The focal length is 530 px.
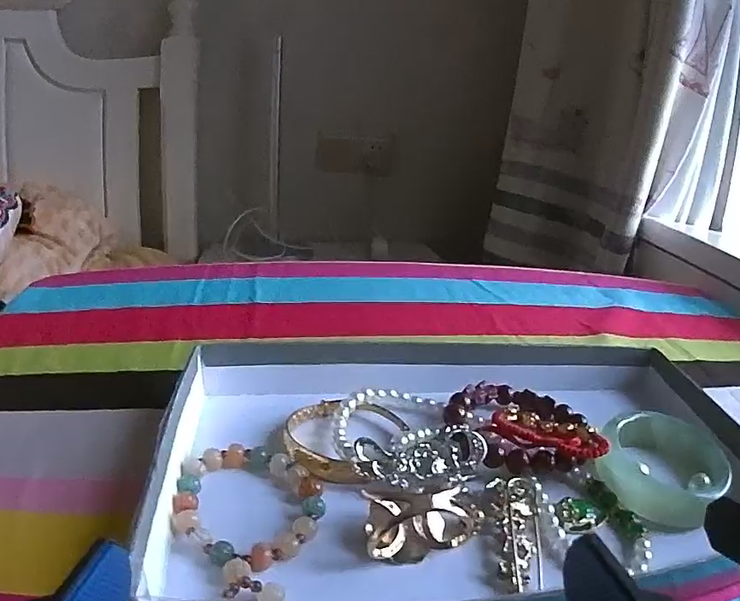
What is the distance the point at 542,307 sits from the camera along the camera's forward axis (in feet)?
1.536

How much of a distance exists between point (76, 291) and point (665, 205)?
2.689 feet

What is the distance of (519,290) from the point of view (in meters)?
0.504

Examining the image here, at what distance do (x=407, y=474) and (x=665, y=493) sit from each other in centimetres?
11.9

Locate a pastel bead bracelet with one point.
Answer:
[246,508]

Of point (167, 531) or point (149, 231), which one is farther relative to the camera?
point (149, 231)

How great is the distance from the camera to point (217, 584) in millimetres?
160

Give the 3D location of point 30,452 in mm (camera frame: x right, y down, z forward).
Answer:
(-174, 70, 220)

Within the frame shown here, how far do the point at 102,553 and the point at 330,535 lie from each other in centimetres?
11.6

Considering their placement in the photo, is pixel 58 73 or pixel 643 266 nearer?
pixel 643 266

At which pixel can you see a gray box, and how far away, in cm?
(167, 448), 19.6 cm

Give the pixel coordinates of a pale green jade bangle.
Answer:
(666, 470)

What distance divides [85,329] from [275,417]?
0.644ft

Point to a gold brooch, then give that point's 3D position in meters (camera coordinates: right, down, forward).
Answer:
(417,525), at (0.019, 0.084, 0.185)

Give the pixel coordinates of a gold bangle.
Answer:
(320, 443)

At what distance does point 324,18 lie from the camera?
3.339 feet

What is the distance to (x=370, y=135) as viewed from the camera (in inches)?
44.44

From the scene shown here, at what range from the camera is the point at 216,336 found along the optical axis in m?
0.359

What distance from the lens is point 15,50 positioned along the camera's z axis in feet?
2.839

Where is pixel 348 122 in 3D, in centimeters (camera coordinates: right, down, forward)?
(-4.4, -39.2, 111.0)

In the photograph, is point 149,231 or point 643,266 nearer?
point 643,266

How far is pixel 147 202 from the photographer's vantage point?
1064mm
